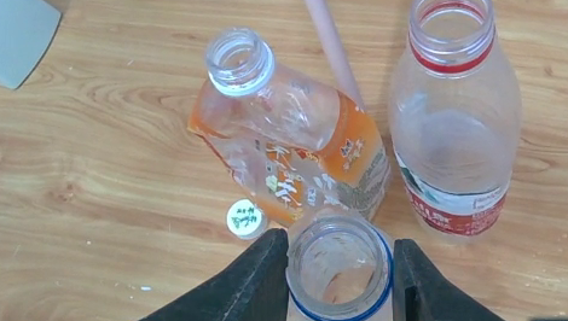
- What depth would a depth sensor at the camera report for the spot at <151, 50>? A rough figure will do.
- ~0.52 meters
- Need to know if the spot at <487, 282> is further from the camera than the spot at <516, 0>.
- no
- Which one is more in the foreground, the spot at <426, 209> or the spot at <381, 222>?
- the spot at <426, 209>
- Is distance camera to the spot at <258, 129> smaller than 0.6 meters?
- yes
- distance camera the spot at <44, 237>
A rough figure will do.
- ~0.47 meters
